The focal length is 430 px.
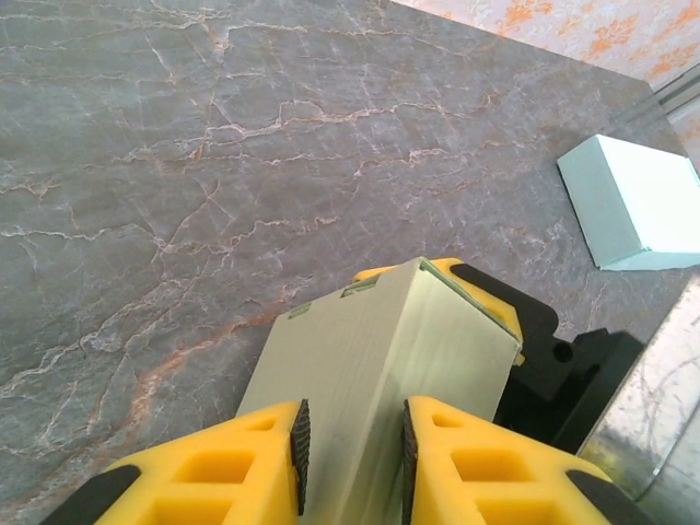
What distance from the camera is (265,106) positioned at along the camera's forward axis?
24.9 cm

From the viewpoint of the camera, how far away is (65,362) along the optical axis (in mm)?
159

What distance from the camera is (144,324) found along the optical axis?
0.580ft

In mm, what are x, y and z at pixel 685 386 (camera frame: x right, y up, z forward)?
(53, -19, 66)

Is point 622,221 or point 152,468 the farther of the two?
point 622,221

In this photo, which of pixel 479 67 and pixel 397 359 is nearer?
pixel 397 359

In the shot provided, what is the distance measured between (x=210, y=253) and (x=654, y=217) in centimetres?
34.0

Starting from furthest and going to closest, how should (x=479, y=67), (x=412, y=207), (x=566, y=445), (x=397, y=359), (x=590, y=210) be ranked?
(x=479, y=67) → (x=590, y=210) → (x=412, y=207) → (x=566, y=445) → (x=397, y=359)

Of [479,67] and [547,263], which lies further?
[479,67]

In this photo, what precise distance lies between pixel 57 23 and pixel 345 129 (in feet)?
0.518

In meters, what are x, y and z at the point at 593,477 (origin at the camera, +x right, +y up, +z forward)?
(0.035, -0.030, 0.061)

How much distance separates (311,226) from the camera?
0.233 meters

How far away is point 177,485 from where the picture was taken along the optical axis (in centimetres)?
5.9

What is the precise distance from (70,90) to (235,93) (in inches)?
3.19

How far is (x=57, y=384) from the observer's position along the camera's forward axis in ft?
0.510

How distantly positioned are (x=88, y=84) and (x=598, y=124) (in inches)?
18.58

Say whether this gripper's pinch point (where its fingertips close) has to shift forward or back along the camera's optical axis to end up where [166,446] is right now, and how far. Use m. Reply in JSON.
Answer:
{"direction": "back", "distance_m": 0.024}

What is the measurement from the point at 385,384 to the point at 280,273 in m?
0.129

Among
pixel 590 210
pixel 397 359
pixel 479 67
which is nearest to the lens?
pixel 397 359

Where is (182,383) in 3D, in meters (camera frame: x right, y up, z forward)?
(-0.066, -0.049, 0.175)

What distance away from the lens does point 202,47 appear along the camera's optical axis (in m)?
0.244

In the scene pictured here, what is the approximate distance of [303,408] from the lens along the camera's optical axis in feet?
0.289

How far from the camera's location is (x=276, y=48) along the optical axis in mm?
271

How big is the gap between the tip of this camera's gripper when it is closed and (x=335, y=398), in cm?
1.4

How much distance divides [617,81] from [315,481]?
618mm

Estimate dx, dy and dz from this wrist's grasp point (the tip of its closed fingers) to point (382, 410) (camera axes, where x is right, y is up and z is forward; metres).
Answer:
(0.007, 0.003, -0.001)

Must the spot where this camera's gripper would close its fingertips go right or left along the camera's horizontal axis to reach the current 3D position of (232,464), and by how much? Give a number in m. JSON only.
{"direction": "left", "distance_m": 0.020}
